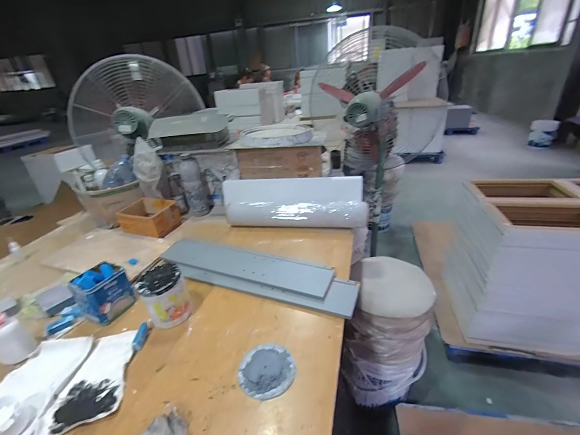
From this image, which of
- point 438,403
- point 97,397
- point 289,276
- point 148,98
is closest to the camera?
point 97,397

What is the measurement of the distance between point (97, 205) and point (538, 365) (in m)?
1.974

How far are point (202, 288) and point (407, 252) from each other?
1.924 metres

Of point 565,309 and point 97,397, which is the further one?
point 565,309

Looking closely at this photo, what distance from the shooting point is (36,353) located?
633 mm

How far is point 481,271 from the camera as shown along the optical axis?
3.827 ft

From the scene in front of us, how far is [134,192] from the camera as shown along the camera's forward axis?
1128mm

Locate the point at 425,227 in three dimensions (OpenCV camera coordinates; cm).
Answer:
(96.5, 7.0, 200.5)

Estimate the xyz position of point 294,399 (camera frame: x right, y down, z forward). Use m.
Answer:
(0.009, 0.339, 0.525)

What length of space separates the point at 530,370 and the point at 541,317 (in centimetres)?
25.7

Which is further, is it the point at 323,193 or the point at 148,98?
the point at 148,98

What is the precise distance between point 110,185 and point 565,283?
1857 millimetres

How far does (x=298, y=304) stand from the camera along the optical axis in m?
0.705

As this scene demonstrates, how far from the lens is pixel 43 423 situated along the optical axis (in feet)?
1.660

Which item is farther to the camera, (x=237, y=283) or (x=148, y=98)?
(x=148, y=98)

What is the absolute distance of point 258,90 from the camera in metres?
2.497

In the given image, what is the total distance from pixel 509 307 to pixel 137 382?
1.382 m

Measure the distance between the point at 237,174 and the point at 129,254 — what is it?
1.629ft

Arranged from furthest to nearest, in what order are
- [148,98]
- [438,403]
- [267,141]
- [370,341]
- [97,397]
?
[148,98] → [438,403] → [267,141] → [370,341] → [97,397]

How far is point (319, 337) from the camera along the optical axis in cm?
63.4

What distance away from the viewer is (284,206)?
1.056 meters

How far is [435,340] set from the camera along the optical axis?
1388 millimetres

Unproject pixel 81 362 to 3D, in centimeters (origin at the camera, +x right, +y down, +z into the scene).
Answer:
(-44.9, 31.2, 60.8)
